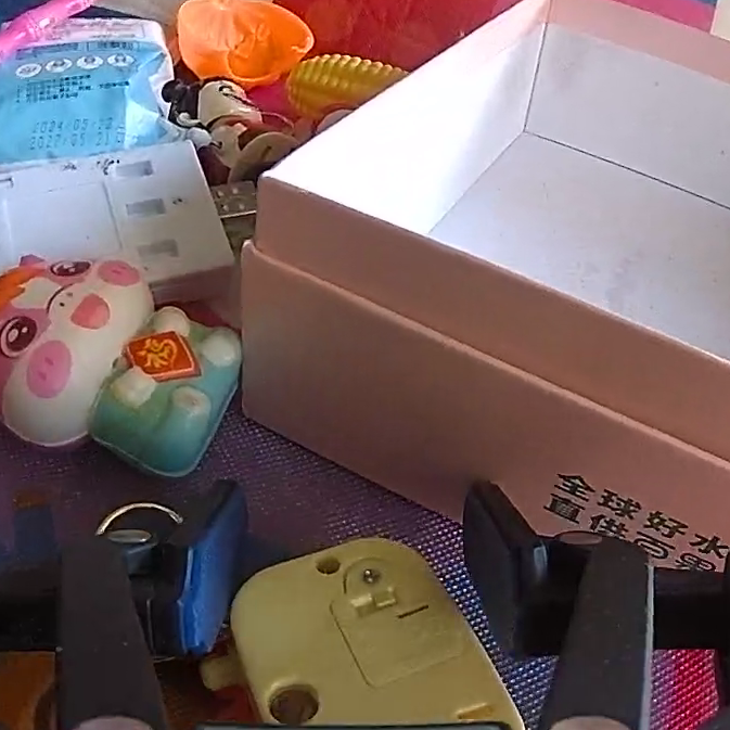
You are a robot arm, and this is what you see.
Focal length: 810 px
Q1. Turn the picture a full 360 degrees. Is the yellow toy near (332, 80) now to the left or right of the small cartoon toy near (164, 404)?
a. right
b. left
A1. a. right

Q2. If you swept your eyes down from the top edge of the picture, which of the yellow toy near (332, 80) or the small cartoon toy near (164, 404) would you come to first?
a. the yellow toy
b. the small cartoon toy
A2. a. the yellow toy

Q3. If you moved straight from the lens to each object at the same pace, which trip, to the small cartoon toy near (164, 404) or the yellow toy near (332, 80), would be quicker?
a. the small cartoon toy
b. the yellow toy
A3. a. the small cartoon toy

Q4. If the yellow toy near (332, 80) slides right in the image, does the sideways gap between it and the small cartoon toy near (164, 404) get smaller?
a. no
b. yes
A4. a. no

